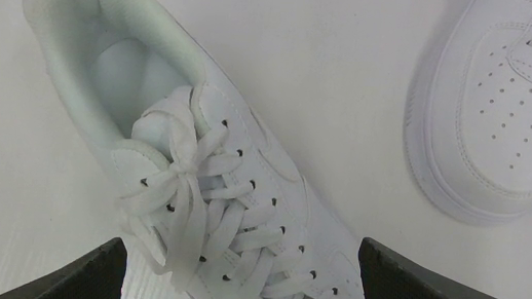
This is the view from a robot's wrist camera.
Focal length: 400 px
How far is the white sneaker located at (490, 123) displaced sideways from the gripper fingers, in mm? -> 136 millimeters right
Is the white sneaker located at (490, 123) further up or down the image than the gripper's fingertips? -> up
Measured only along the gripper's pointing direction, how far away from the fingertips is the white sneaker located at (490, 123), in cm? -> ~8.8 centimeters
